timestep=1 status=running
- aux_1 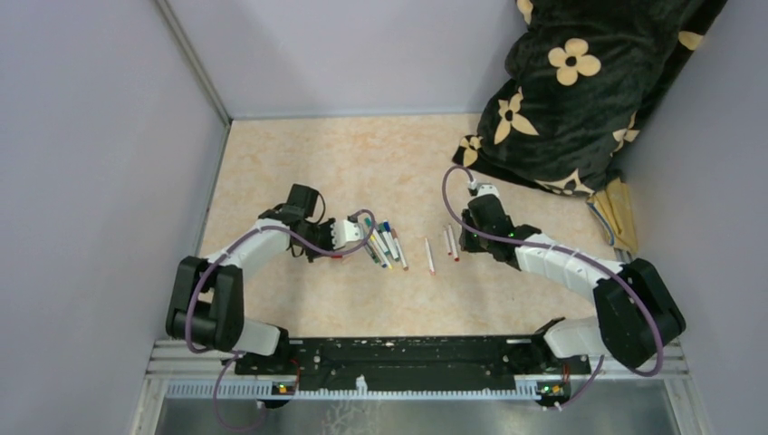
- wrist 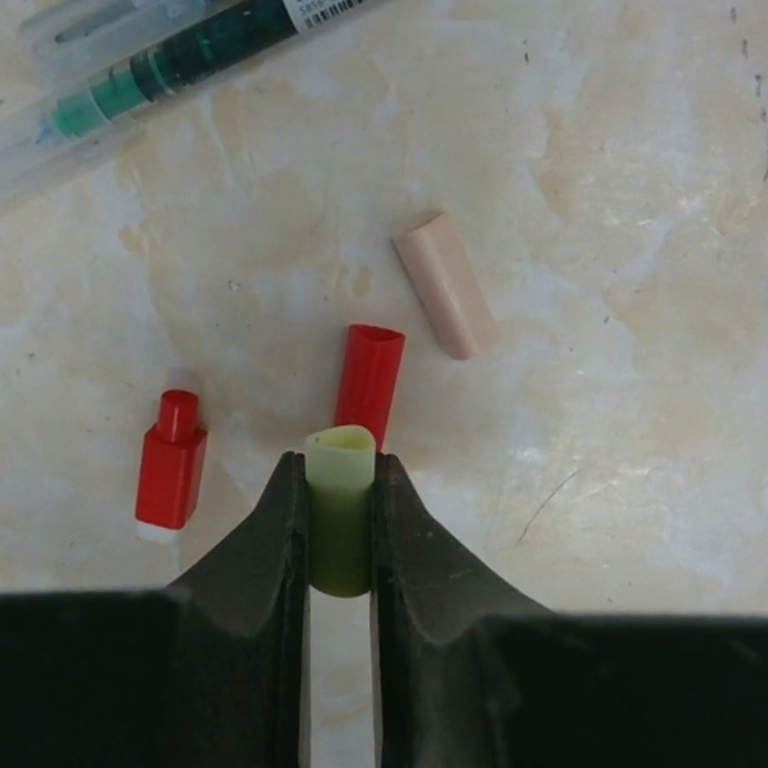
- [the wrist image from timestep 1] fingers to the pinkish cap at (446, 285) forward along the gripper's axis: 3 cm.
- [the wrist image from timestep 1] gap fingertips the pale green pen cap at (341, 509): 2 cm.
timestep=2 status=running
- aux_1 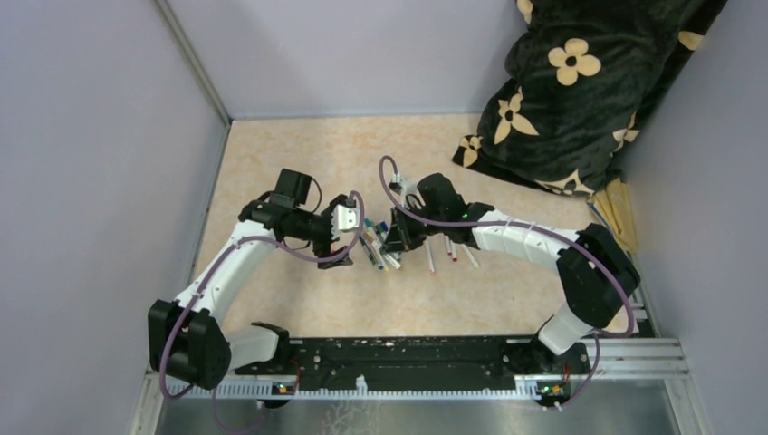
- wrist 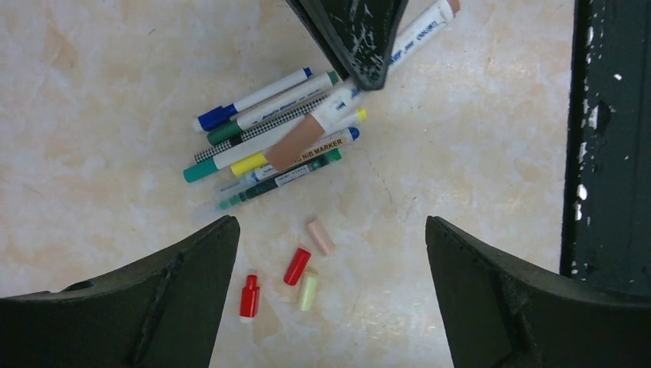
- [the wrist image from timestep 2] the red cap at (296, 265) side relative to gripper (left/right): Left.
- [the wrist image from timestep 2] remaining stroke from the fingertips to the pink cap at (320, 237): 6 cm.
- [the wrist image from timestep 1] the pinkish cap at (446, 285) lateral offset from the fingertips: 2 cm to the right.
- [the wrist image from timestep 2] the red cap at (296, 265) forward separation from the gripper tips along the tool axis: 5 cm.
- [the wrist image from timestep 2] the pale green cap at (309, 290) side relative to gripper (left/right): Left.
